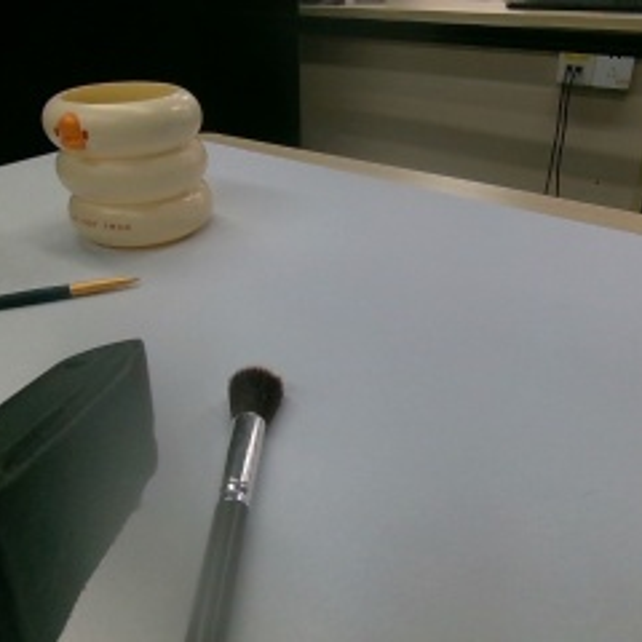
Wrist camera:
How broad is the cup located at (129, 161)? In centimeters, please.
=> 9.6 centimeters.
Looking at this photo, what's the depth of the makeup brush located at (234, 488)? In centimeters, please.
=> 21.4 centimeters.
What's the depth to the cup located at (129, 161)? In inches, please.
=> 14.9 inches.
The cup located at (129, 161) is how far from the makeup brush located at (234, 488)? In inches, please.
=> 10.2 inches.
